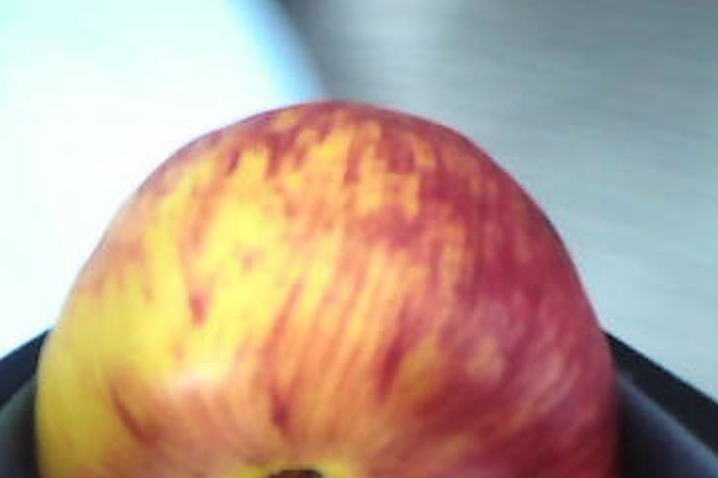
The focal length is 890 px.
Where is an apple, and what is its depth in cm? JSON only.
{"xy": [326, 356], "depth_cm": 8.4}
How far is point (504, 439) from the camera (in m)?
0.087
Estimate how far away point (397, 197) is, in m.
0.091
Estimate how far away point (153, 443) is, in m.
0.087
